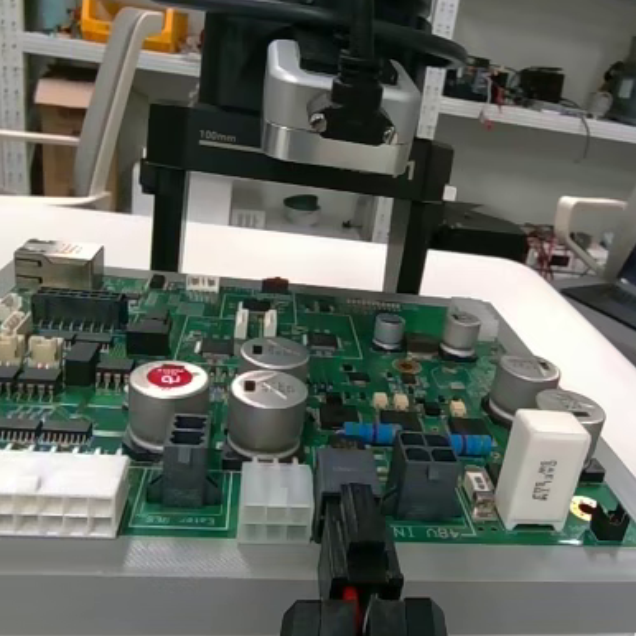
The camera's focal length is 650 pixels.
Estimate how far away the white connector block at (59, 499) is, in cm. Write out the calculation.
Actual span ~ 1.6 cm
Endpoints: (59, 452), (59, 536)
Span in the image = 536 - 452 = 84 px
Distance from the camera = focal length * actual span / span in the image = 650 * 1.6 / 84 = 12.4 cm
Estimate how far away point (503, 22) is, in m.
2.869
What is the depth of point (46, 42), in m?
2.222
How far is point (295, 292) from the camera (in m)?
0.263
